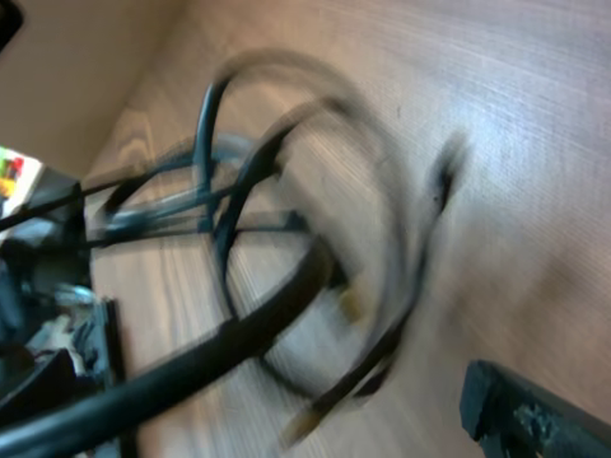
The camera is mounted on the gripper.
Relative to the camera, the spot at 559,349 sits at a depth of 8 inches.
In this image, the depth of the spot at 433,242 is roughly 11 inches.
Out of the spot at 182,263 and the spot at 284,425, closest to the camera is the spot at 284,425.
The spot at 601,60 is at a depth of 9 inches.
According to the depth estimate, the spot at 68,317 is 96 inches from the camera.
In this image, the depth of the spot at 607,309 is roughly 8 inches.
